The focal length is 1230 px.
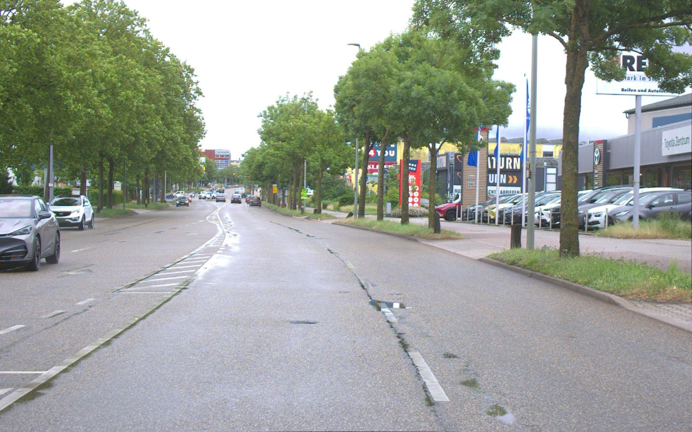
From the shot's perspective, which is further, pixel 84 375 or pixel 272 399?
pixel 84 375

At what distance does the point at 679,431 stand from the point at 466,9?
559 inches

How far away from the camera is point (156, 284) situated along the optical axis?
22.3 meters

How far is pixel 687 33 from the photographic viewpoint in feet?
86.0

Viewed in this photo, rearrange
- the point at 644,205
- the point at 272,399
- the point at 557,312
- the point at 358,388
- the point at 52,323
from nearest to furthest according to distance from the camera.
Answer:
the point at 272,399 < the point at 358,388 < the point at 52,323 < the point at 557,312 < the point at 644,205

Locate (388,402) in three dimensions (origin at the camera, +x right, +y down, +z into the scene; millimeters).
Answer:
(345, 1466, 9525)

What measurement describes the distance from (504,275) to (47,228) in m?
9.56

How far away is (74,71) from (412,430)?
4823 cm

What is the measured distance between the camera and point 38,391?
1019 cm

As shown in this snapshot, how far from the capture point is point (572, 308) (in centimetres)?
1773

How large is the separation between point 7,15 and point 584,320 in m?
34.8

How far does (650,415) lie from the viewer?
9.09 m

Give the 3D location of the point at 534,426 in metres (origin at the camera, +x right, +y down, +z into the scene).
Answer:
(1.34, 1.51, 8.69)

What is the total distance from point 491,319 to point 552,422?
7.27 metres

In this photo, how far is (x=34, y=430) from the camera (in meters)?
8.47

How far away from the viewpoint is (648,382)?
1068 centimetres

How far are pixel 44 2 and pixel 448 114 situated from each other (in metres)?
22.1

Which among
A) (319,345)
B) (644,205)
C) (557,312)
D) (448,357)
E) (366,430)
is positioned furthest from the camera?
(644,205)

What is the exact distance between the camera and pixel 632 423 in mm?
8741

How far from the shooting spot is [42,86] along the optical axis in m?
56.0

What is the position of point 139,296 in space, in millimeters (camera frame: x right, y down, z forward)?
(-3272, 1350, 19799)

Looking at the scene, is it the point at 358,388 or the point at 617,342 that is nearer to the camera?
the point at 358,388
